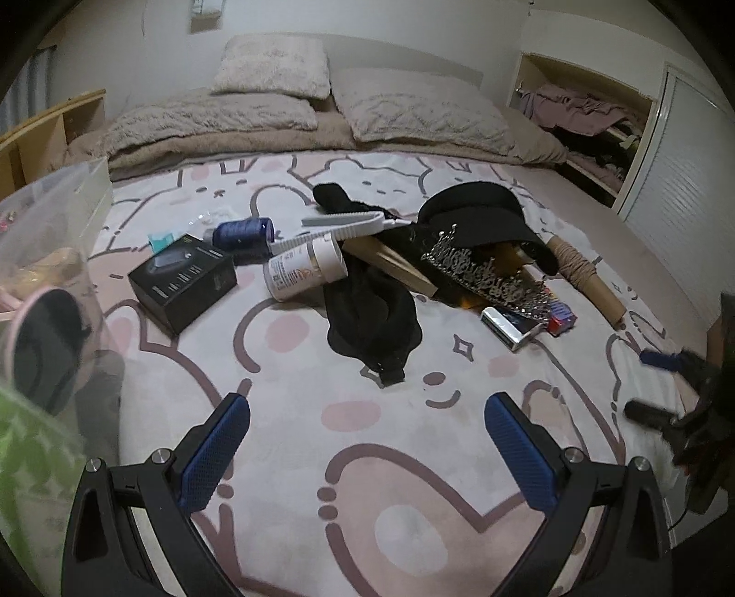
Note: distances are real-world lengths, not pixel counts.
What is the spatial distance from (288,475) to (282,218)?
0.363 m

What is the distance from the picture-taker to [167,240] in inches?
13.83

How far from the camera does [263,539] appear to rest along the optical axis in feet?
0.474

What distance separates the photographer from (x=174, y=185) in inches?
18.59

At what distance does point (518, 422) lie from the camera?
0.084 metres

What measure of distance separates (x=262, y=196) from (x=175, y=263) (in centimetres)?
24.9

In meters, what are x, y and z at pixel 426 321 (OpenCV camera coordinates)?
(0.068, 0.007, 0.307)

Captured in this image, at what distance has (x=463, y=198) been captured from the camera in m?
0.352

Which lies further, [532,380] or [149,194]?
[149,194]

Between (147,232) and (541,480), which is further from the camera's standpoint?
(147,232)

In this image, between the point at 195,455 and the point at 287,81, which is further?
the point at 287,81

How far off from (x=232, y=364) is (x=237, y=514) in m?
0.137

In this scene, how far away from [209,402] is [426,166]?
2.353 ft

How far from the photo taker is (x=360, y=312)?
0.276 meters

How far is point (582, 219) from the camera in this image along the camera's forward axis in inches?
25.30

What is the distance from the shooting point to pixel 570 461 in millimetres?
59

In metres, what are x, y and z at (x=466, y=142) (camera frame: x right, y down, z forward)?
(0.355, -0.601, 0.801)

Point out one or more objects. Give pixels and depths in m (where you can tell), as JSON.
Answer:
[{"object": "bed", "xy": [285, 368], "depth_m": 0.249}, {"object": "tube", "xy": [588, 280], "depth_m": 0.376}, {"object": "cap", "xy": [478, 216], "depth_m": 0.315}, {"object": "bottle", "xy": [306, 267], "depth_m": 0.272}, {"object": "container", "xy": [55, 221]}, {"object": "tiara", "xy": [487, 276], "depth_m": 0.333}]
